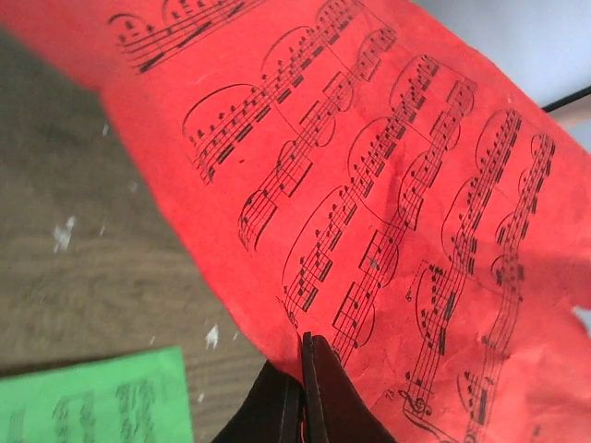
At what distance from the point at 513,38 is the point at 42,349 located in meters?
0.832

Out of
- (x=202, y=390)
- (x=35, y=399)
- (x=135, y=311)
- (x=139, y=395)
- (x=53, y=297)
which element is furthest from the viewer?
(x=202, y=390)

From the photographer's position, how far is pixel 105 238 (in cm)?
31.1

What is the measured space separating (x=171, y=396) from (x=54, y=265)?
0.143 m

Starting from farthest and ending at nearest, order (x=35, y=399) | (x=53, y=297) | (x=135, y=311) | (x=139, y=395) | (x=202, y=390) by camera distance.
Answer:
(x=202, y=390), (x=135, y=311), (x=139, y=395), (x=53, y=297), (x=35, y=399)

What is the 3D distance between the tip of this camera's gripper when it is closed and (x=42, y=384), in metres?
0.235

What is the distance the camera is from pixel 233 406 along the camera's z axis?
0.353m

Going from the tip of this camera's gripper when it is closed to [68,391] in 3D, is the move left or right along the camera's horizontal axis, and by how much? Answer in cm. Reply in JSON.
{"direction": "left", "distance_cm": 16.1}

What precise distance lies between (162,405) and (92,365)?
2.65 inches

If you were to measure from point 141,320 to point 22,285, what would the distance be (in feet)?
0.304

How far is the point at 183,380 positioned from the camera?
1.051ft

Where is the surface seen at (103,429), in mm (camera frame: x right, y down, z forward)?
(-140, 147, 257)

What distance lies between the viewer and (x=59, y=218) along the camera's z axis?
285 millimetres

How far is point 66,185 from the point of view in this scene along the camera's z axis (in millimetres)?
300

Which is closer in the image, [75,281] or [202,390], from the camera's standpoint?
[75,281]

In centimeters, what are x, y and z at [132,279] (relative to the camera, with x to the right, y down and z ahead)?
(-14.7, 4.8, 31.7)

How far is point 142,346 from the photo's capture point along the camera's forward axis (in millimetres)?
303

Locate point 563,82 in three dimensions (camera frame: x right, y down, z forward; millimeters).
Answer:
(559, -300, 756)

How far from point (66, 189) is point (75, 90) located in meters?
0.107

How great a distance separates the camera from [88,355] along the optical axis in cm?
26.7

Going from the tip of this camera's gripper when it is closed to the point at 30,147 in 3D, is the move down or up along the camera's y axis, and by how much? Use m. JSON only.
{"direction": "up", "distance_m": 0.097}

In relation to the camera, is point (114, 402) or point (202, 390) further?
point (202, 390)

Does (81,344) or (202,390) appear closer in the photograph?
(81,344)

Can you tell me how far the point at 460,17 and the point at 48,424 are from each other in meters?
0.771

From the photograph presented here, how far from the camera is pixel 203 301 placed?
37.1 cm

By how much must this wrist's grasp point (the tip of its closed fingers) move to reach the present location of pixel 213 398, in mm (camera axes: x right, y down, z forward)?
(-81, 129, 244)

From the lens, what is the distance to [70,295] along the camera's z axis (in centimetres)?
27.2
